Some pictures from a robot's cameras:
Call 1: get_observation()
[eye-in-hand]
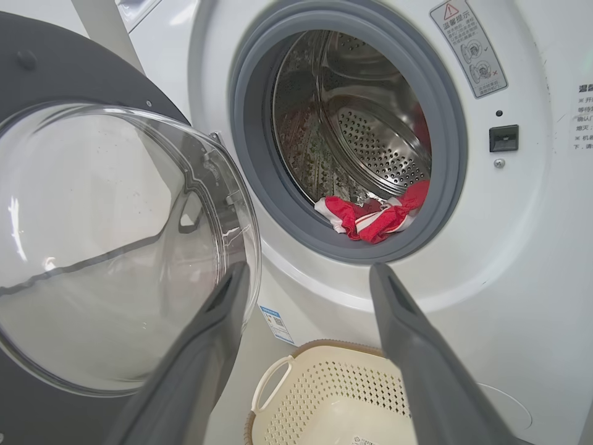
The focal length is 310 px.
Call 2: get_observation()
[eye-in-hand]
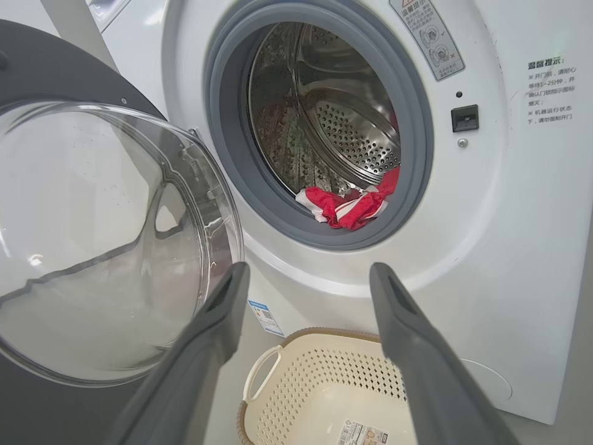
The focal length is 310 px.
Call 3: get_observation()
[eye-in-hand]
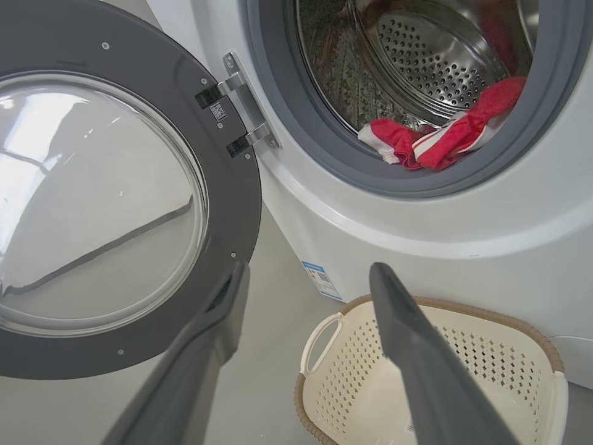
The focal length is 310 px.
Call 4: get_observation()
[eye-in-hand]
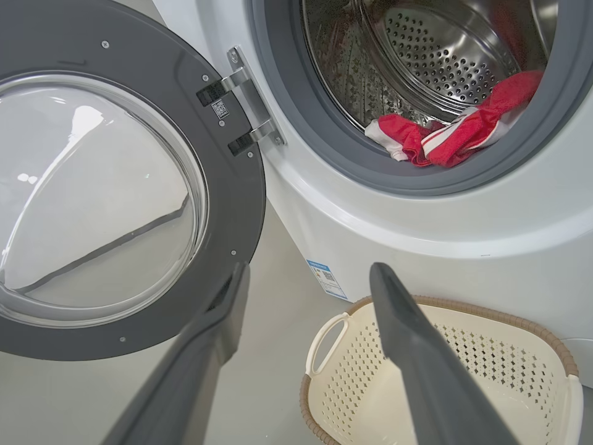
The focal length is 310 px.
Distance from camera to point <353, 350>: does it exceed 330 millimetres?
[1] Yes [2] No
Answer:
1
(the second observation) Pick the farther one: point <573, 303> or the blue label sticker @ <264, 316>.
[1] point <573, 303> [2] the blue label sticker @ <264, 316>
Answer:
2
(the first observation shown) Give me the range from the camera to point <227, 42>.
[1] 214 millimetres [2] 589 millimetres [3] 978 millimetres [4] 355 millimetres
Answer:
4
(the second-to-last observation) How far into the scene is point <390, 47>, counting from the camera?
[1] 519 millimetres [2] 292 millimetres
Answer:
1
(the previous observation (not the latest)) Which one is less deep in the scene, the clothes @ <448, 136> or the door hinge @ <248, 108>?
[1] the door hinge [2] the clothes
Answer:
2
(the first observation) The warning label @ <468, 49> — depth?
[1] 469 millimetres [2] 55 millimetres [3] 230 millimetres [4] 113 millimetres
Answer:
3
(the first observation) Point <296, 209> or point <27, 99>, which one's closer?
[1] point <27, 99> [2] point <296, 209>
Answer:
1
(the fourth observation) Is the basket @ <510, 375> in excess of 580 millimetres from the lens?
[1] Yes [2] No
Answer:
2
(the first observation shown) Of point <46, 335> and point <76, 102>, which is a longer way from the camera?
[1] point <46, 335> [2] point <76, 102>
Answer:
2
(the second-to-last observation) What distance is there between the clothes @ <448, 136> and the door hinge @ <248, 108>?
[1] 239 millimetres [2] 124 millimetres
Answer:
1
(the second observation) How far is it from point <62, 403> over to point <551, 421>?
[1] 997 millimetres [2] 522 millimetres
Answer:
2
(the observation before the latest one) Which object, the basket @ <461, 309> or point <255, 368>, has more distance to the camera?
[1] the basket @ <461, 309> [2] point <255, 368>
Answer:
2
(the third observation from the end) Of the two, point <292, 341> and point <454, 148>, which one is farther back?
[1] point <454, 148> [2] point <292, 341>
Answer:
2
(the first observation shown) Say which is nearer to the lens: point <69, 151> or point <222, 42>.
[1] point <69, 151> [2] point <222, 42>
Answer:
1
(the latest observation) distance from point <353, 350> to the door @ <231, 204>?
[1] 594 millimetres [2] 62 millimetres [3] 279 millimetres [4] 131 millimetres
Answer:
3
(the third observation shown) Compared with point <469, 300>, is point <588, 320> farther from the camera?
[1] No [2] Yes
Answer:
1
